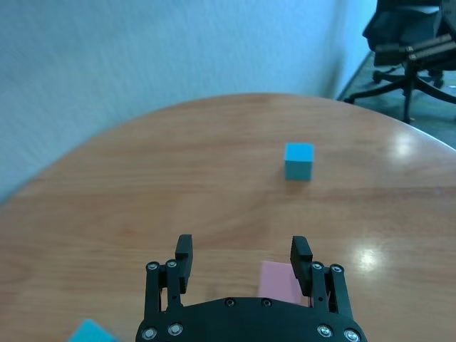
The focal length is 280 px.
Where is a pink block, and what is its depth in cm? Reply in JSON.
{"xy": [279, 285], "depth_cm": 20.7}
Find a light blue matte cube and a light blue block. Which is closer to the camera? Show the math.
Light blue matte cube: pixel (298, 158), depth ≈ 30.4 cm
Light blue block: pixel (89, 331), depth ≈ 20.1 cm
Comparison: 20.1 < 30.4
Answer: light blue block
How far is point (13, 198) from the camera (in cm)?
37.3
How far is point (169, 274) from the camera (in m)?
0.14
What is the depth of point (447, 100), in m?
1.51
